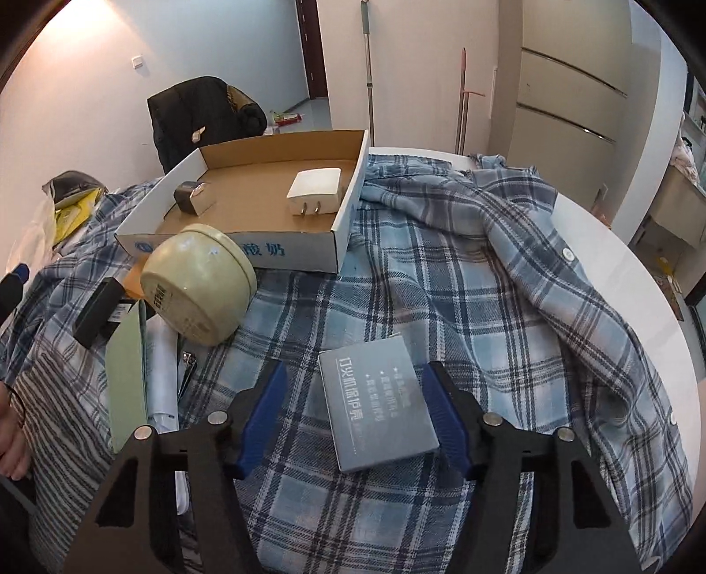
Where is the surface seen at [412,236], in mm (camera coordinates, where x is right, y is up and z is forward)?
(50, 48, 214)

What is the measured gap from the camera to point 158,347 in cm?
14.5

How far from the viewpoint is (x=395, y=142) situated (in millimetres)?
1409

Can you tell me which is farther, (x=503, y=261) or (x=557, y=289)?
(x=503, y=261)

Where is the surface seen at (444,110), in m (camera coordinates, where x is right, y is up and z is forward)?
(0.506, 1.006, 1.165)

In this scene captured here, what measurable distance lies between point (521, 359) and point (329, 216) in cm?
18.8

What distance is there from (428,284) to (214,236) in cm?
14.2

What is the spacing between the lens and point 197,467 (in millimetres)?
49

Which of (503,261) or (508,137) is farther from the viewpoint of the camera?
(508,137)

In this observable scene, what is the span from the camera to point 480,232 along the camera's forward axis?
0.19m

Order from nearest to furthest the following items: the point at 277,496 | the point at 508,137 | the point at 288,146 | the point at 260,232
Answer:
the point at 277,496 < the point at 260,232 < the point at 288,146 < the point at 508,137

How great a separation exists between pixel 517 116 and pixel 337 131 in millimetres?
962

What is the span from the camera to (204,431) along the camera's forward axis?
2.46 inches

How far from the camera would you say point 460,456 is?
5.9 cm

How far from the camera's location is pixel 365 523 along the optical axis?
98mm

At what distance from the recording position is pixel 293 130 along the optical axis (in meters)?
2.44

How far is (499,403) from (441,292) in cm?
8.7

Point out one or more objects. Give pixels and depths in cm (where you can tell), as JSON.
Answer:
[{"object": "white plug charger", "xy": [314, 191], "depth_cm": 22.0}, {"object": "shallow cardboard tray", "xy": [344, 221], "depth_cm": 17.9}, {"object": "round cream tin", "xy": [200, 283], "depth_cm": 12.3}, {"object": "rumpled blue plaid shirt", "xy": [463, 274], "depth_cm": 18.5}, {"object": "flat grey rectangular box", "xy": [377, 400], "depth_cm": 12.1}, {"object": "round white desk", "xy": [618, 247]}]
